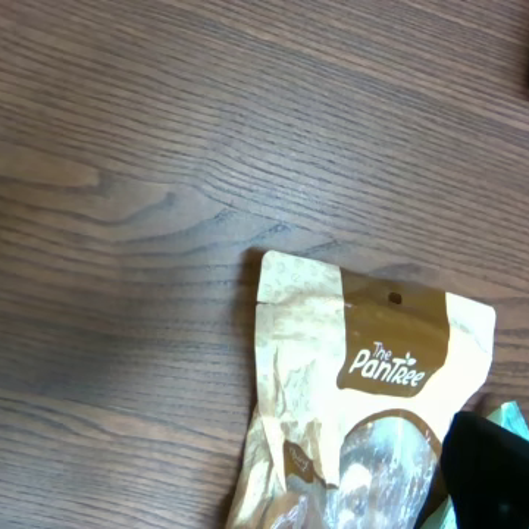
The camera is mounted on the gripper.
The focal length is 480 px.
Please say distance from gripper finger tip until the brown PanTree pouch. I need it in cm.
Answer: Roughly 16 cm.
